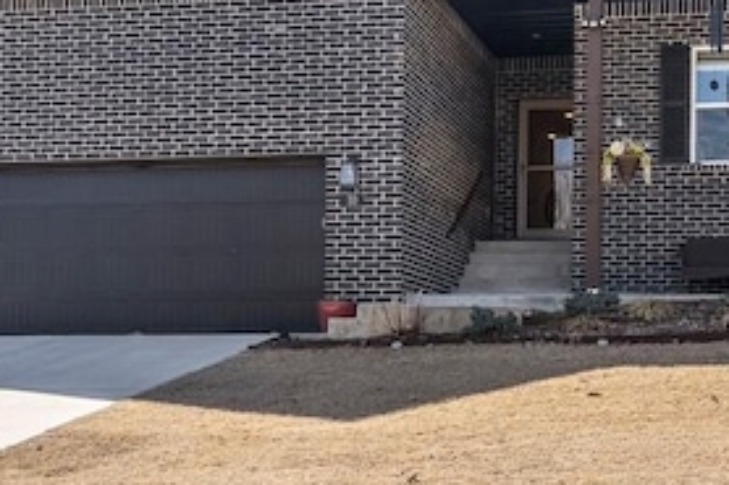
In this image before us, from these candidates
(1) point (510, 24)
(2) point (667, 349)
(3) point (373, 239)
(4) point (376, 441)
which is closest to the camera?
(4) point (376, 441)

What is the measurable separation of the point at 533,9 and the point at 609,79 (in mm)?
1509

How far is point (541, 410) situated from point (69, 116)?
8143mm

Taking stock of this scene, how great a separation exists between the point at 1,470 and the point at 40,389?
3051mm

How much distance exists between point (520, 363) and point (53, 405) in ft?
11.9

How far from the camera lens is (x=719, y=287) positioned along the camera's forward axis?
46.0 ft

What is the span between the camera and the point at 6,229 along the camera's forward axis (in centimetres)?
1517

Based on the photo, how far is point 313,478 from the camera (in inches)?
273

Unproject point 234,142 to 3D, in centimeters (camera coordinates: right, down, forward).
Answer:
(-140, -109, 1414)

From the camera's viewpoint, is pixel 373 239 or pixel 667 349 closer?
pixel 667 349

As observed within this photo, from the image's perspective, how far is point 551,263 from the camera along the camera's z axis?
1603 cm

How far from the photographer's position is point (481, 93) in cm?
1744

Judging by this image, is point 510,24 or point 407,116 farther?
point 510,24

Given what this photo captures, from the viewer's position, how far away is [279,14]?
14043 millimetres

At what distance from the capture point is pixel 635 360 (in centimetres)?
1032

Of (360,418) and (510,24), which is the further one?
(510,24)

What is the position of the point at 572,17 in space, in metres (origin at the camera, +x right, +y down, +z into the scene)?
(2.57, -2.78, 15.58)

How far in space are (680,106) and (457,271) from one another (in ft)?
11.5

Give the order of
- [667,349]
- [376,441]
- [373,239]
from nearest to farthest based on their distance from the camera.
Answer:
[376,441], [667,349], [373,239]

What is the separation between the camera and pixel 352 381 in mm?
10204

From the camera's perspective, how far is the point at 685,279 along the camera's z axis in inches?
552

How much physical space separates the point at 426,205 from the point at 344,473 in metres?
7.87

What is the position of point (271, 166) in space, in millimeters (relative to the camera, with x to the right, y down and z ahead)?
(-1013, -841, 14256)
